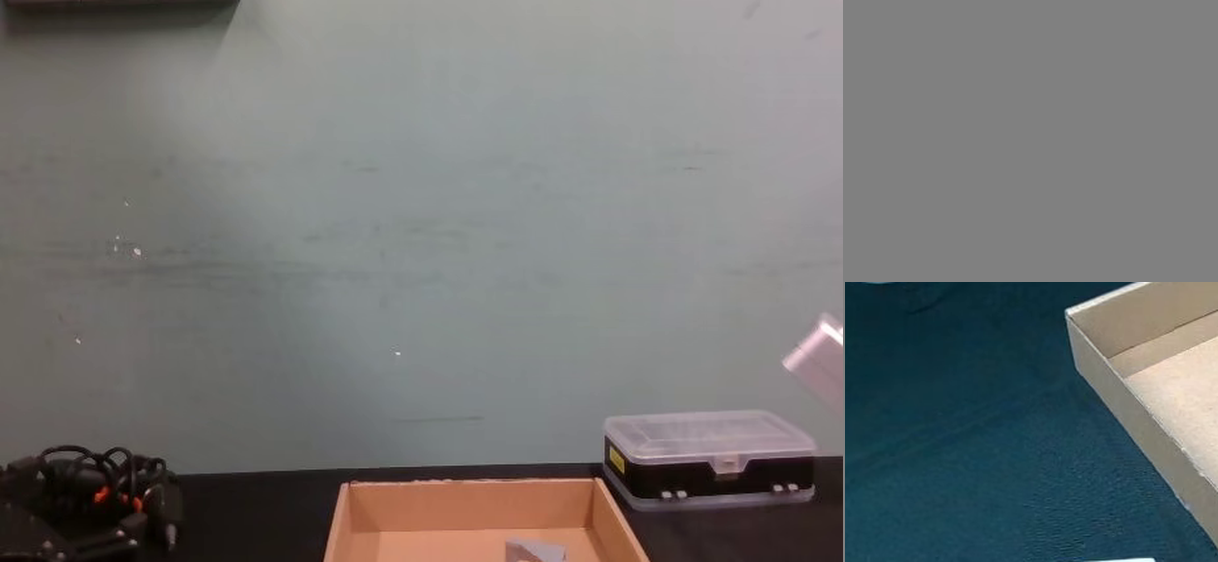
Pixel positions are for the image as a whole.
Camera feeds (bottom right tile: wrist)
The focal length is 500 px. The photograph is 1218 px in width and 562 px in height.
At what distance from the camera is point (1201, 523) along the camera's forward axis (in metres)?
0.208

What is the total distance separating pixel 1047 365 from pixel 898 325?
0.406ft

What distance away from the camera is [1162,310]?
297mm

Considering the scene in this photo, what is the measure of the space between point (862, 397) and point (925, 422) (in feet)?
0.173

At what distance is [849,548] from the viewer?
0.244 metres

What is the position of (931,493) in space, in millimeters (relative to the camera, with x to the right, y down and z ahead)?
(-50, 37, 257)

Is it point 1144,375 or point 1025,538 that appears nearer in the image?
point 1025,538

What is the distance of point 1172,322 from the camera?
306mm

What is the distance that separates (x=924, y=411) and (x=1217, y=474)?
170mm

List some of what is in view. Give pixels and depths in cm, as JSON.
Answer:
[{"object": "tan box", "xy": [1204, 495], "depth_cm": 19.2}]

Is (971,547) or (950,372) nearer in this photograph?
(971,547)

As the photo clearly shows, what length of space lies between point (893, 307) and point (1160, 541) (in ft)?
0.892

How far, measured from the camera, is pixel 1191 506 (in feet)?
0.693

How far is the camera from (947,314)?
1.210 ft

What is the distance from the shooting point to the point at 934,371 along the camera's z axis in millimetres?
325

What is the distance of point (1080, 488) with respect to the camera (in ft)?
0.785

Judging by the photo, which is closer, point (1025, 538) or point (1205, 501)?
point (1205, 501)

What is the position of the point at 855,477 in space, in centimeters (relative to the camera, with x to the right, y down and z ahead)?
(-9.2, 3.0, 27.6)
